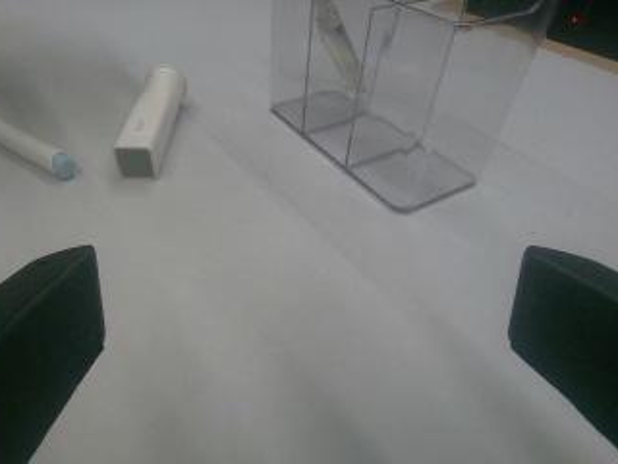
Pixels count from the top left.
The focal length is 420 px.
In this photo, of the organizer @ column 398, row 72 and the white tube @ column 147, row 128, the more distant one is the white tube.
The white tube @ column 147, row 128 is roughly 2.2 cm across.
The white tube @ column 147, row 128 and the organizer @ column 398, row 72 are 12.4 cm apart.
